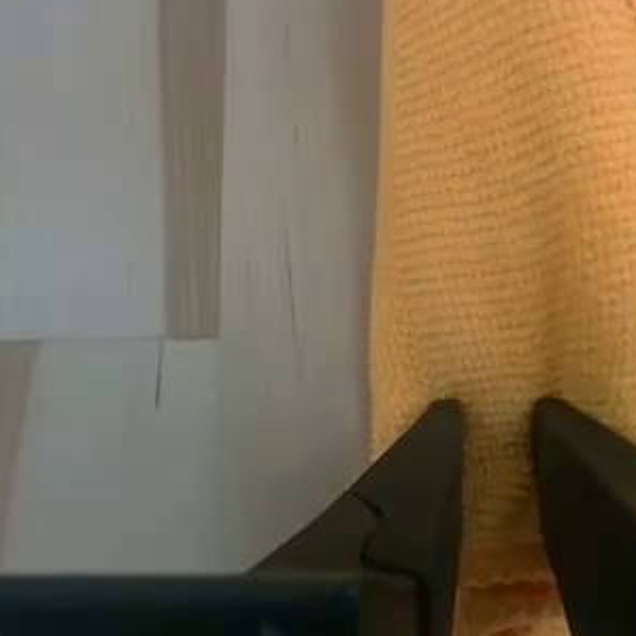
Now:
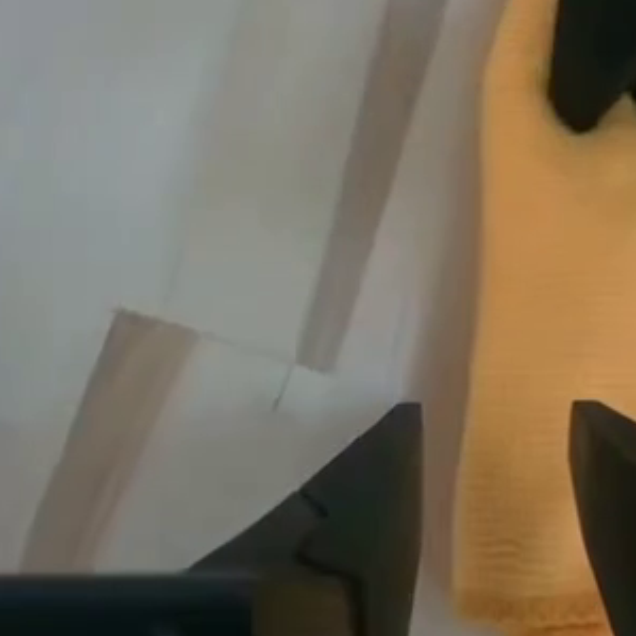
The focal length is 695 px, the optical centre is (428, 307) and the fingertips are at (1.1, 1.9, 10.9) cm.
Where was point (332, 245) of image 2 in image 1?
[172, 199]
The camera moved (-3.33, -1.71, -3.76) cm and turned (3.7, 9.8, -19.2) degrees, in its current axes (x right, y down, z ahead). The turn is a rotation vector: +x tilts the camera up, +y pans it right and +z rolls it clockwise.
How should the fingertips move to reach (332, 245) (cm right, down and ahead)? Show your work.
Match in image 1: (172, 199)
Lens distortion: small
Without the rotation = (172, 199) rotated by (-3.7, -9.8, 19.2) degrees = (80, 134)
Parallax in x = 80 - 332 = -252 px
Pixels from centre = 80 - 428 = -348 px
Depth = (focal length * move right - pixels from centre * move ahead) / parallax = (695 * (-3.33) - (-348) * (-3.76)) / (-252) = (-2314.35 - 1308.48) / (-252) = -3622.83 / (-252) = 14.4 cm
Right of the camera = (x - centre x) * depth / focal length = (332 - 428) * 14.4 / 695 = -2.0 cm
Down from the camera = (y - centre y) * depth / focal length = (245 - 307) * 14.4 / 695 = -1.3 cm
Offset = (right, down, depth) - fingertips = (-2.0, -1.3, 14.4) - (1.1, 1.9, 10.9) = (-3.1, -3.2, 3.5) cm
Would closing now pinch that exact spot? no
